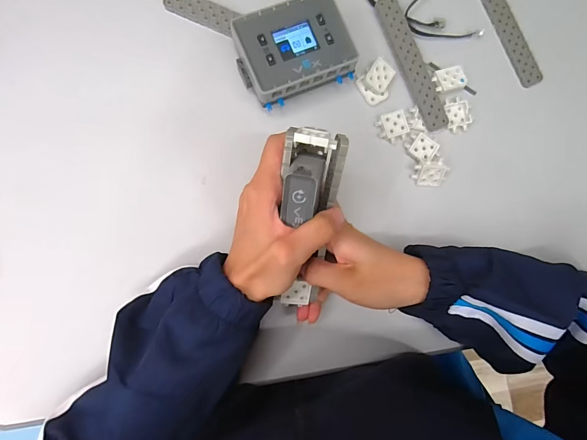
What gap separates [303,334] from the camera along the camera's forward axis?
344mm

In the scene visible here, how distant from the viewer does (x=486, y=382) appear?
100.4 cm

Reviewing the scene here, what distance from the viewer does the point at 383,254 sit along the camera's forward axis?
0.27m

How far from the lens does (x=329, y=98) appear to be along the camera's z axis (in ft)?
1.17

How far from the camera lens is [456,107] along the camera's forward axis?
14.22 inches

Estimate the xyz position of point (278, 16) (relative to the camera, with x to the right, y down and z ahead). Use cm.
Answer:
(-1.2, -18.6, 31.4)

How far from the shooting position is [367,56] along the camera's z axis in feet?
1.17

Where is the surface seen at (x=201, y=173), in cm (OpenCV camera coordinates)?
(-8.9, -4.7, 35.0)

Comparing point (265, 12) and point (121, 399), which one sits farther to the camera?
point (265, 12)

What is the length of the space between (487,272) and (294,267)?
0.494 ft

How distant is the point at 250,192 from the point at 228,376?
14.4cm

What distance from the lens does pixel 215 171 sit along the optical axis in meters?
0.35

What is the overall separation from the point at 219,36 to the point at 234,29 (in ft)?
0.15

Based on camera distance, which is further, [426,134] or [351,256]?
[426,134]

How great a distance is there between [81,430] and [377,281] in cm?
24.7

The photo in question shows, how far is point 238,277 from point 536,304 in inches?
8.85

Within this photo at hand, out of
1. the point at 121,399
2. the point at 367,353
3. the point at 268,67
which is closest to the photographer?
the point at 121,399

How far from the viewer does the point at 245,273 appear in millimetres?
269

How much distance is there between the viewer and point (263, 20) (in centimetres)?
31.2

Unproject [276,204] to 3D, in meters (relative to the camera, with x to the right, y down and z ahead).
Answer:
(-0.011, -0.012, 0.256)

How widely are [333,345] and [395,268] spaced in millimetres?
124

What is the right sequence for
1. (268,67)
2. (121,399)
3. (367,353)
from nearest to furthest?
(121,399)
(268,67)
(367,353)
